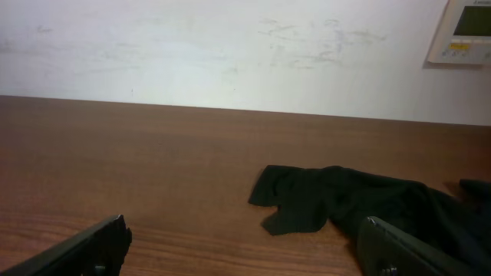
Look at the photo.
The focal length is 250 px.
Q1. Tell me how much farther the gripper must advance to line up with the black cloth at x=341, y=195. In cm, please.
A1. 20.5 cm

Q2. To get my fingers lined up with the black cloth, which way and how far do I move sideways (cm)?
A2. right 13.3 cm

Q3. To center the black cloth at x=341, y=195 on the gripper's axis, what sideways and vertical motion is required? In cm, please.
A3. right 13.3 cm, down 14.2 cm

